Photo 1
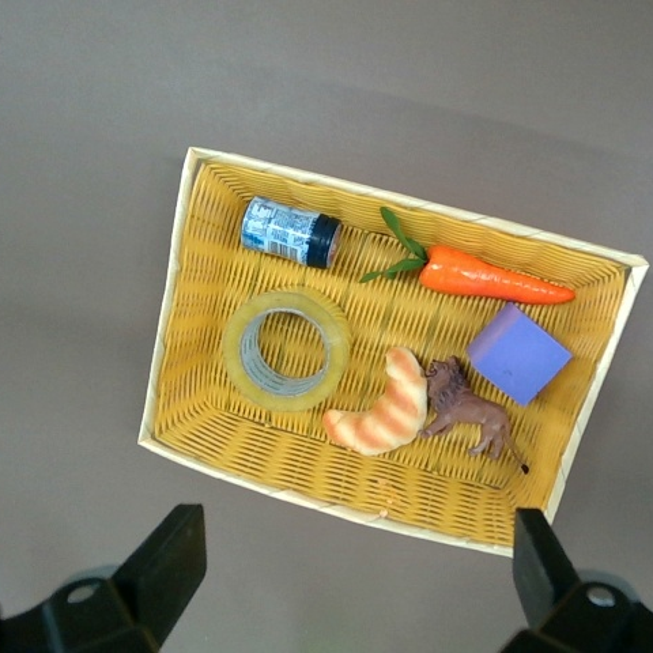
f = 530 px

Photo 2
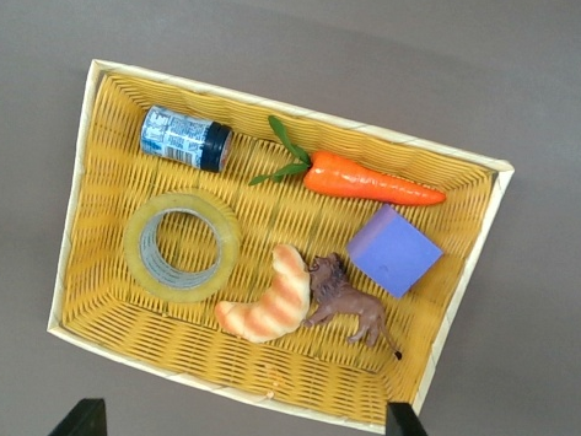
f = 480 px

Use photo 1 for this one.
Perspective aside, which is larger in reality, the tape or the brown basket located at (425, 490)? brown basket
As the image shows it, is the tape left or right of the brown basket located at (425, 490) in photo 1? left
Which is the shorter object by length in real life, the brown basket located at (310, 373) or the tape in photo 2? tape
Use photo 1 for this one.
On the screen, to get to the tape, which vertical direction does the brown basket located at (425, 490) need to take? up
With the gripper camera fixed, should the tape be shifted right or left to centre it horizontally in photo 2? right
